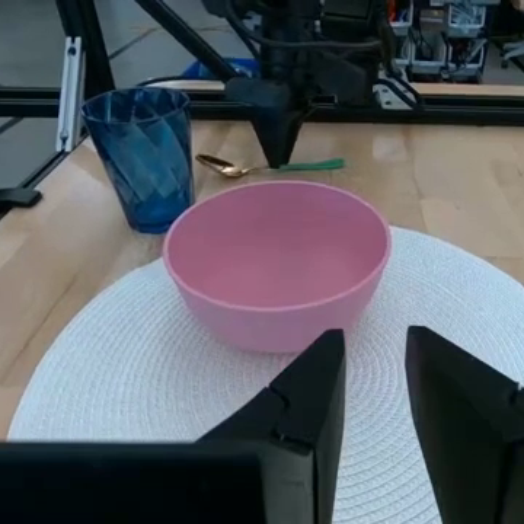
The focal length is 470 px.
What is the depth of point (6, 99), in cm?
67.3
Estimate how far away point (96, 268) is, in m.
0.401
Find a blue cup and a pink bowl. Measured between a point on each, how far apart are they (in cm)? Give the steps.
Blue cup: at (153, 188), depth ≈ 41.7 cm
Pink bowl: at (278, 246), depth ≈ 38.7 cm
Offset across the image ≈ 12.6 cm
Depth offset = 41.7 − 38.7 = 3.0 cm
Straight-line distance = √(offset across the image² + depth offset²) = √(12.6² + 3.0²) = 13.0 cm
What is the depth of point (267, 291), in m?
0.376
